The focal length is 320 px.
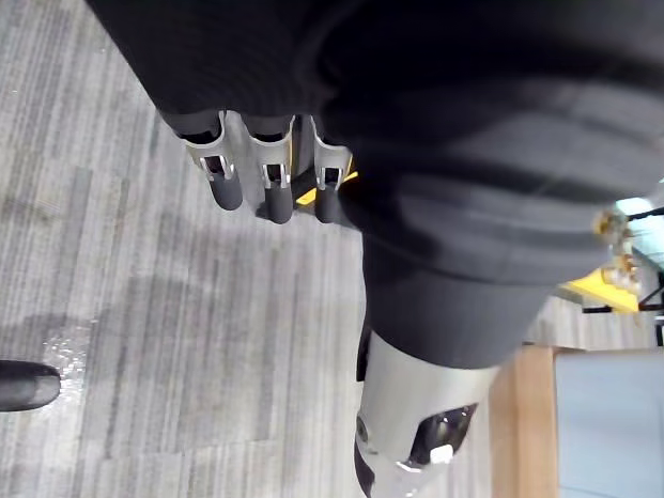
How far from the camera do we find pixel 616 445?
87.6 centimetres

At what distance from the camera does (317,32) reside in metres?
0.057

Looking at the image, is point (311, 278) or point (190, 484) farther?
point (311, 278)

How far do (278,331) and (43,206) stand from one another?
439 millimetres

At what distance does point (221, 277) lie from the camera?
634 mm

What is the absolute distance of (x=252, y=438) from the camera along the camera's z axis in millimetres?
616

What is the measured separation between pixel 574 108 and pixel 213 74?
7.3cm

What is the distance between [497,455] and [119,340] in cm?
118.5

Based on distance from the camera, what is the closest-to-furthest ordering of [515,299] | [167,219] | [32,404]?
[515,299] → [32,404] → [167,219]

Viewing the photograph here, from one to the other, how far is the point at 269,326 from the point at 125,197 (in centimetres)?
34.9

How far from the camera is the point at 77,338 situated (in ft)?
1.666

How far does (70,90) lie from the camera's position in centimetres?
56.0

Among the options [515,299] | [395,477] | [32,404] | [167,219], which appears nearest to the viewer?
[515,299]

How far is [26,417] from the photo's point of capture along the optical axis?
466mm

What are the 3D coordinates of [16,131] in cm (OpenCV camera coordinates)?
(-48.1, -17.8, 51.5)

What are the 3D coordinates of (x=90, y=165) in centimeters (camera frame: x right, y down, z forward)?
(-39.8, -13.8, 55.7)

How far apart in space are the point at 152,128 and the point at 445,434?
693 mm

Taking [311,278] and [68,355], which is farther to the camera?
[311,278]

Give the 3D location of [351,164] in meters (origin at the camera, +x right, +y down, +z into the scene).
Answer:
(0.008, -0.037, 0.143)

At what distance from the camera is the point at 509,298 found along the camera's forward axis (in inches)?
2.54

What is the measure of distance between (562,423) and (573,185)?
1324 mm

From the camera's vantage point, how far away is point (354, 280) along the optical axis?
821mm

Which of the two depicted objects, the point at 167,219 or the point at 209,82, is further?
the point at 167,219
